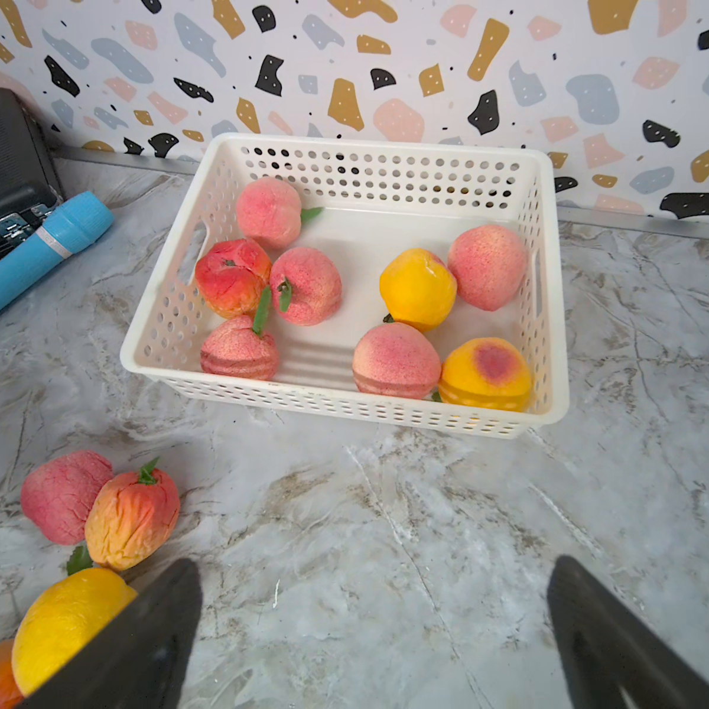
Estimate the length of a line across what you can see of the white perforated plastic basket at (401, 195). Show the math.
Real span ~ 33.8 cm
Edges: (152, 271), (562, 296)
Span in the image = sqrt((562 - 152)**2 + (296 - 271)**2) = 411 px
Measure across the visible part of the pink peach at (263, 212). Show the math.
Real span ~ 6.3 cm
Edges: (236, 212), (300, 212)
Span in the image = 300 - 236 = 64 px
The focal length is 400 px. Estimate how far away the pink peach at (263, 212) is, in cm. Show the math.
Distance from the camera = focal length * real span / span in the image = 400 * 6.3 / 64 = 39.4 cm
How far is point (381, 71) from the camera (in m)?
0.396
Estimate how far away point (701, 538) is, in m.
0.312
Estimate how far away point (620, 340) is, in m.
0.384
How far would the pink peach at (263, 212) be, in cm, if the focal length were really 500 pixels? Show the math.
Distance from the camera = focal length * real span / span in the image = 500 * 6.3 / 64 = 49.2 cm
